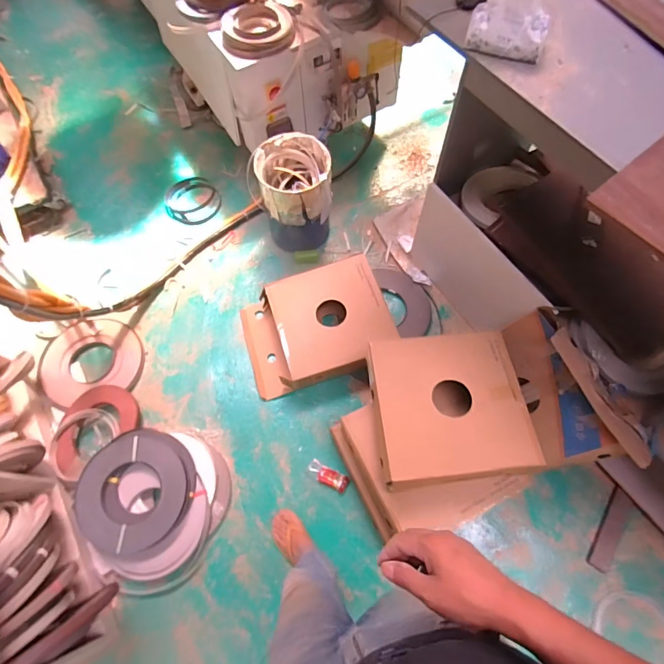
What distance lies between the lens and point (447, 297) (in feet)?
5.44

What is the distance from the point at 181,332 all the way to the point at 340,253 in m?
0.75

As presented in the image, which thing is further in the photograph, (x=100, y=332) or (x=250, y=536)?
(x=100, y=332)

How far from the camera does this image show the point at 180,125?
2.04m

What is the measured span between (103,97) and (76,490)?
1.91 m

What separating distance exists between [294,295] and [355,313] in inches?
9.39

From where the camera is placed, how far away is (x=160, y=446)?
136.5cm

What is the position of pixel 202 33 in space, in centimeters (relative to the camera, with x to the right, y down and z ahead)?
(-47.8, -110.7, 150.5)

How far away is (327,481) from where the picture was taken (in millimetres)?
1400

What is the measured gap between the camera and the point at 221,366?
63.24 inches

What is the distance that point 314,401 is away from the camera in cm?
154.8

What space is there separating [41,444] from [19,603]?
49.3 cm

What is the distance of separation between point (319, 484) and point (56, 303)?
3.327 feet

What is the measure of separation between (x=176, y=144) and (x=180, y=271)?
0.72 m

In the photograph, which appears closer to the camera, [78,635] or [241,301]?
[78,635]

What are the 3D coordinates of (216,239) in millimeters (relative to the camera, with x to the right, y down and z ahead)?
(-518, -412, 1818)

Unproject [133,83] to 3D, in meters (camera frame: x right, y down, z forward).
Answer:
(-1.028, -1.286, 2.103)

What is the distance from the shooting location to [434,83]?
6.702ft

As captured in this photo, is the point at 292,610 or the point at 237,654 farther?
the point at 237,654

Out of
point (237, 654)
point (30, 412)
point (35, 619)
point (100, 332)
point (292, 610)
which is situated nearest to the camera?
point (292, 610)

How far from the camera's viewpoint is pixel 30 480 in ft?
4.35

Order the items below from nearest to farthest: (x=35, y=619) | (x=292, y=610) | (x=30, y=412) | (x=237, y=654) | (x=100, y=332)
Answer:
(x=292, y=610) < (x=35, y=619) < (x=237, y=654) < (x=30, y=412) < (x=100, y=332)

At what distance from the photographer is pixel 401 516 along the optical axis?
1.13 metres
